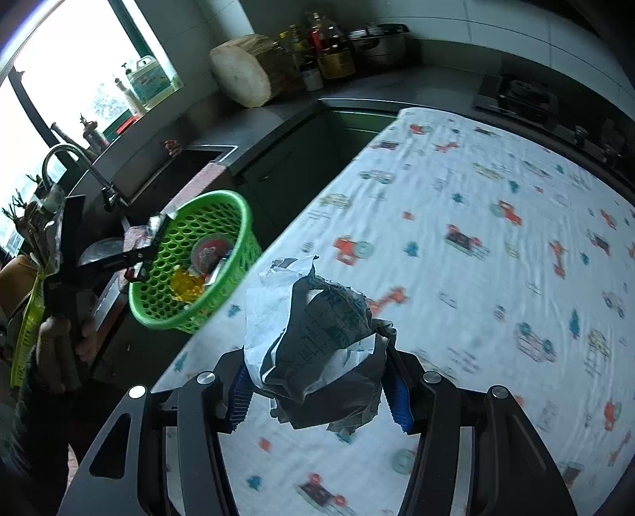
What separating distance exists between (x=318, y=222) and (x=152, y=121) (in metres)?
0.891

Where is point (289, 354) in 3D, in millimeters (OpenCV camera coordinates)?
(-9, 28, 78)

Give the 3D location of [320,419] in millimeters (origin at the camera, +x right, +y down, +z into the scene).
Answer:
(2, 59, 84)

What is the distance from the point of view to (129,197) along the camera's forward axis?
0.706m

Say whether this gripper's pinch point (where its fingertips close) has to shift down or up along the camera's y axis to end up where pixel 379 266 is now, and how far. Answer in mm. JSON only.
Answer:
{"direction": "up", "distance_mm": 41}

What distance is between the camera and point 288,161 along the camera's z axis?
0.645m

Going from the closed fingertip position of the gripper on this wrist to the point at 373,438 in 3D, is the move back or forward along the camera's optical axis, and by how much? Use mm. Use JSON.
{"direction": "forward", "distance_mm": 34}

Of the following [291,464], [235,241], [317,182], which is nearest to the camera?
[291,464]

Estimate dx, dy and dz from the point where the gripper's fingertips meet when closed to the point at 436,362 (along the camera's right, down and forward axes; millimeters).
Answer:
(102, 43, 51)

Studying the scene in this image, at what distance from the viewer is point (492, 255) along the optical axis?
20.9cm

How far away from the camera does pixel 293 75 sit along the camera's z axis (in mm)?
587

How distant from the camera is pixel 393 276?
23.7 centimetres

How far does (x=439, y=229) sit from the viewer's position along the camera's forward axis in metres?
0.247

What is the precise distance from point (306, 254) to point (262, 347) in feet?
0.679

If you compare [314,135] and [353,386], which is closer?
[353,386]

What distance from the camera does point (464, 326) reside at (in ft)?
0.615

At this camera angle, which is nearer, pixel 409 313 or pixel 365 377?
pixel 365 377

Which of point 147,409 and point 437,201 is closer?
point 147,409

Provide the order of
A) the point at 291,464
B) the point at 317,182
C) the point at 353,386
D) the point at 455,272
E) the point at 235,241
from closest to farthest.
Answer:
the point at 353,386
the point at 291,464
the point at 455,272
the point at 235,241
the point at 317,182

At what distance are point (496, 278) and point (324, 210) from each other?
0.735 feet

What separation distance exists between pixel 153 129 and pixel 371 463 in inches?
43.69

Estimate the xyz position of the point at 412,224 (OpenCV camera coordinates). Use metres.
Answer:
(0.109, -0.052, 0.261)

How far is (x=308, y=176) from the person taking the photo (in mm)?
723

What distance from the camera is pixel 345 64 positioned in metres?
0.615

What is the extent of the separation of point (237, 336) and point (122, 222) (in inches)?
27.78

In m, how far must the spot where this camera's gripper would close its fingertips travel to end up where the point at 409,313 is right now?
0.118

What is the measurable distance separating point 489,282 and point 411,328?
0.095 meters
